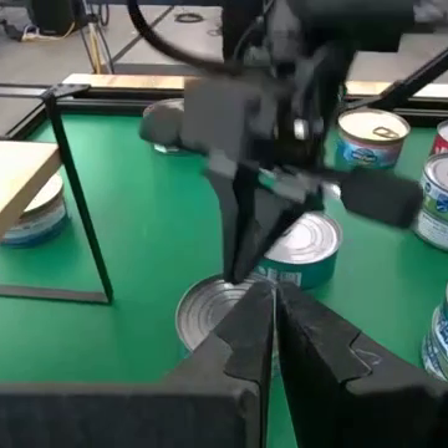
how far is the blue-sided tuna tin seen at (x=373, y=130) off the gripper centerline, left or right?
Answer:
It comes to 155 millimetres to the right.
How far ahead, along the approach direction, is the blue-sided tuna tin seen at (x=373, y=130) from the gripper fingers?
Answer:
409 millimetres.
